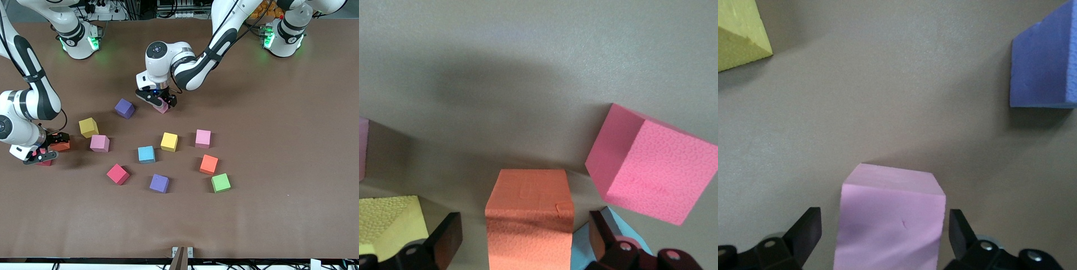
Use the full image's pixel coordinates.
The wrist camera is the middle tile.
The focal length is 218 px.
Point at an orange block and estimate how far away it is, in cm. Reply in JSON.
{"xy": [529, 219], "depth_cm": 13.0}
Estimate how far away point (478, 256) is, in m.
0.23
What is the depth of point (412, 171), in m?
0.20
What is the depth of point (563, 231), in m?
0.13
